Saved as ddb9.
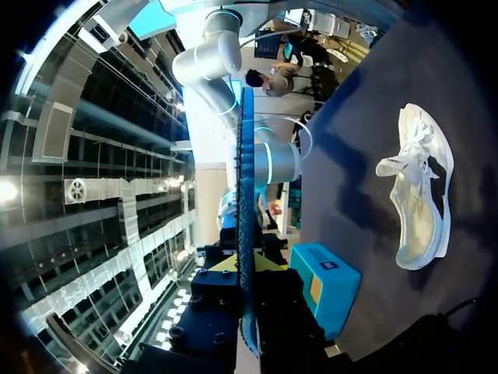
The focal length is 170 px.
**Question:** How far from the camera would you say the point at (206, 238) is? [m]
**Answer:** 2.60 meters

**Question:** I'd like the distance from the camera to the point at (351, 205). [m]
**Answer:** 0.47 meters

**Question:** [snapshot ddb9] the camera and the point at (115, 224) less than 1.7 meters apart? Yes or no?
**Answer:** no

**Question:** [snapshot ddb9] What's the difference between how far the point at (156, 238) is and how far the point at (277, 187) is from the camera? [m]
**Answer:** 3.35 meters

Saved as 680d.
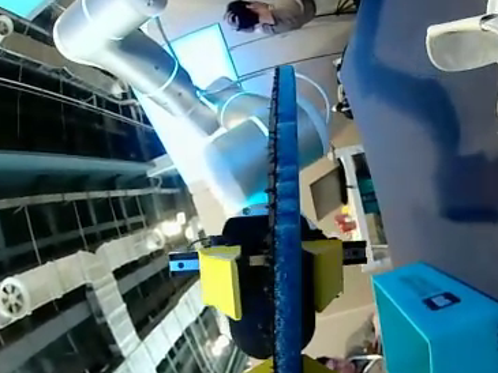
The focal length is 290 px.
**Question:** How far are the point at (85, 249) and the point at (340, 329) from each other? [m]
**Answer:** 4.76 meters

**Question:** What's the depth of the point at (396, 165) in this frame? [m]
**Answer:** 0.66 meters

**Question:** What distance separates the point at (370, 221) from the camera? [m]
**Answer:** 1.71 meters

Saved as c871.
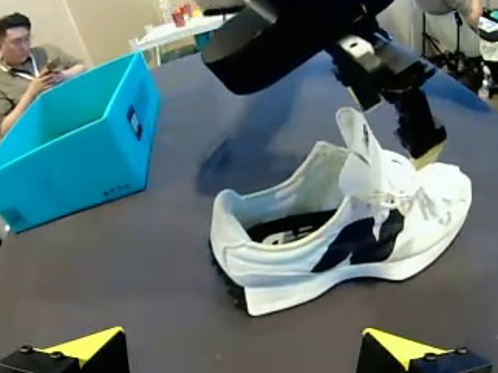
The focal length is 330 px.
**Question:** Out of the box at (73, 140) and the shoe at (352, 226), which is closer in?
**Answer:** the shoe

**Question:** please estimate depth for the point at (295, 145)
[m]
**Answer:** 0.51 meters

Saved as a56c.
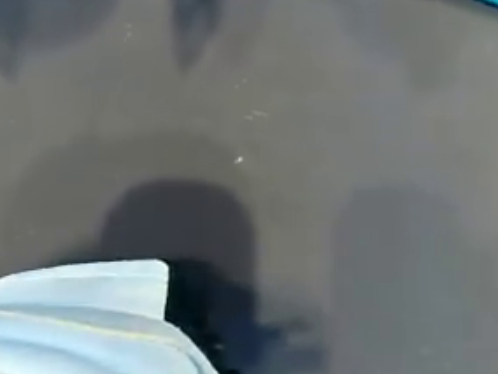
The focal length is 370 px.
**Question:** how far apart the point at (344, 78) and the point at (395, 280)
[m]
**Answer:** 0.11 meters

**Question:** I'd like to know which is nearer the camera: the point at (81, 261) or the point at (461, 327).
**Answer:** the point at (81, 261)

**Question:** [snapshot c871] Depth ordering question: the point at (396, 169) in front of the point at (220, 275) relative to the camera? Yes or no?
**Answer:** yes

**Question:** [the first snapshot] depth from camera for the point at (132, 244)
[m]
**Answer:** 4.11 meters

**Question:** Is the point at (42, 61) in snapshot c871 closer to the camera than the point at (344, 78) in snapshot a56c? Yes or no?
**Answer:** no

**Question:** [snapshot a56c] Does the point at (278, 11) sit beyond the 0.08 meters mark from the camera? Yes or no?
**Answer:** yes

